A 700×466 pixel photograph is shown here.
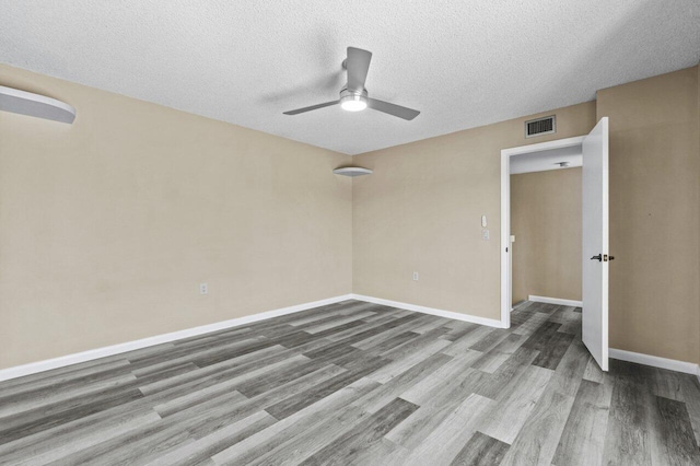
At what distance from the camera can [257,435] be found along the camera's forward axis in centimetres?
180

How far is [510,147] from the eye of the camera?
3812 millimetres

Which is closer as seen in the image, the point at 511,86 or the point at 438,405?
the point at 438,405

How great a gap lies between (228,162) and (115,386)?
2605 mm

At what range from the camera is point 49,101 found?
239 cm

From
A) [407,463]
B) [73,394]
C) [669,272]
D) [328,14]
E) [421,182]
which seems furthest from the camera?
[421,182]

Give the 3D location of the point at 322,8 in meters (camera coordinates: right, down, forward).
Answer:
(-0.17, -1.39, 1.88)

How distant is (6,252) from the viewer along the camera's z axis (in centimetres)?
252

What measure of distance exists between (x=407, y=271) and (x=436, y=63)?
3.08m

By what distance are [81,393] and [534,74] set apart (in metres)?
4.51

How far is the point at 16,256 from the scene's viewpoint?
8.40 ft

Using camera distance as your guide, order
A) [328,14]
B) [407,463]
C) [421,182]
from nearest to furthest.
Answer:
[407,463], [328,14], [421,182]

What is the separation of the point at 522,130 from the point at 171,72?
381cm

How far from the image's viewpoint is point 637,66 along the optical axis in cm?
255

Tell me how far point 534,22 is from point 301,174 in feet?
11.2

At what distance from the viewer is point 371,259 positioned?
17.5 ft

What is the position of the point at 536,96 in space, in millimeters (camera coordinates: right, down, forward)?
(1917, -1400, 3139)

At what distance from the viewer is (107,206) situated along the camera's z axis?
3000 mm

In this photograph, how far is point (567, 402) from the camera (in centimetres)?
215

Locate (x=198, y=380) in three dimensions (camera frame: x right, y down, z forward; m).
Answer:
(-1.24, 1.20, 2.50)

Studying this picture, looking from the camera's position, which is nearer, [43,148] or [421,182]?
[43,148]

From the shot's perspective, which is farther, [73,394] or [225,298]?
[225,298]

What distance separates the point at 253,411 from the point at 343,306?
2.93m
